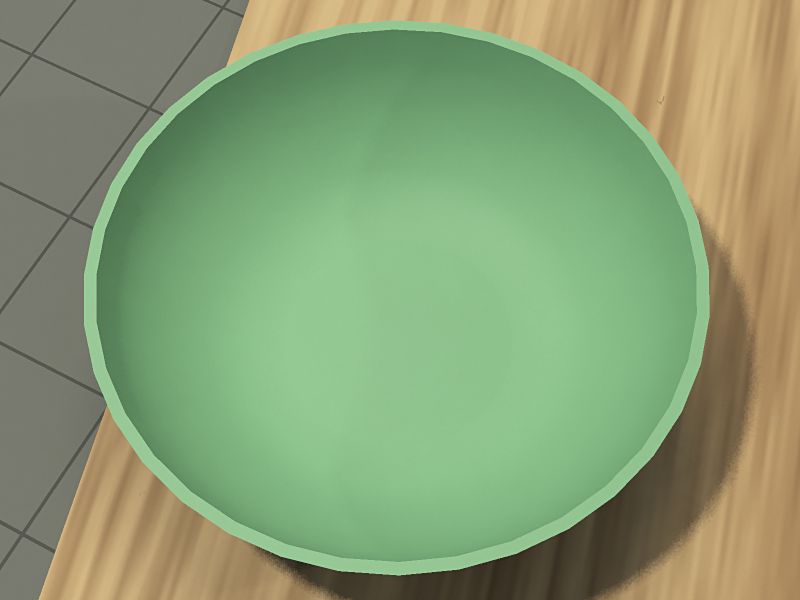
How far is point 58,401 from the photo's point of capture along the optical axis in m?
0.390

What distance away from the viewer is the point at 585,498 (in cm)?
33.4

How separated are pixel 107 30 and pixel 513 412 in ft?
0.564

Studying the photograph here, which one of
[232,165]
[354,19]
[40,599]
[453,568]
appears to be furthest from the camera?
[354,19]

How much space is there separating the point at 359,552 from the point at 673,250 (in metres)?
0.107

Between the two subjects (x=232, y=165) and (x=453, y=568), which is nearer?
(x=453, y=568)

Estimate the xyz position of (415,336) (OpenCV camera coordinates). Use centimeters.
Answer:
(0.4, 1.0, 39.2)

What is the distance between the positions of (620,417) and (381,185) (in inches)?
3.79

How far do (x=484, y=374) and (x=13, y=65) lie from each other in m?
0.171

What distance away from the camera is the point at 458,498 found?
1.199ft

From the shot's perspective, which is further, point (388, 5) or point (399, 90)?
point (388, 5)

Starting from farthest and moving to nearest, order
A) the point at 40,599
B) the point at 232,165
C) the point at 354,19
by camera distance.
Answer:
1. the point at 354,19
2. the point at 232,165
3. the point at 40,599

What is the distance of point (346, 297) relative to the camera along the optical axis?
1.304 feet

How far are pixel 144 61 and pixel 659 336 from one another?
17.6 cm

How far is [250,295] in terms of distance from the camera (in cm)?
39.7

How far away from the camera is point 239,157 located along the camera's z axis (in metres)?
0.396

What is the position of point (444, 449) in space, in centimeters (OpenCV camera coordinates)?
(1.1, 3.8, 37.7)

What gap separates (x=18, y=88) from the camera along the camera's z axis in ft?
1.431

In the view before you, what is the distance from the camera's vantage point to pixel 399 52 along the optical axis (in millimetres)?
395

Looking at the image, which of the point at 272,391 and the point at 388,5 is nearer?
the point at 272,391

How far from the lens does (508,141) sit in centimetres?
40.1

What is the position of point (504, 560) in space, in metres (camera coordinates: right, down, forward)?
(0.026, 0.064, 0.368)

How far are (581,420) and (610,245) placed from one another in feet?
0.157
